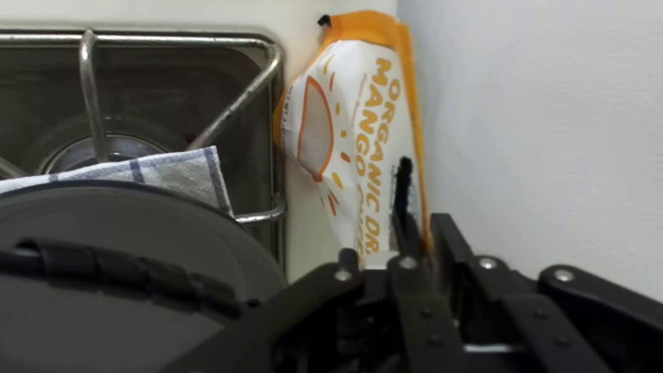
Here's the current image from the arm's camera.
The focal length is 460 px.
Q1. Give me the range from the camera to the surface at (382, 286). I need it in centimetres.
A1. 12.0 centimetres

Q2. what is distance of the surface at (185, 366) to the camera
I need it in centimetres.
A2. 8.7 centimetres

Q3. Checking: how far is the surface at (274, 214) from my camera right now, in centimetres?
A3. 32.1 centimetres

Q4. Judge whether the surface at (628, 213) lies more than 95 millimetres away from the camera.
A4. Yep

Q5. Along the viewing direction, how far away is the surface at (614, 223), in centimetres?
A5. 20.3 centimetres

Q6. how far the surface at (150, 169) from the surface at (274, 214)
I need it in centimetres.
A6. 9.3 centimetres

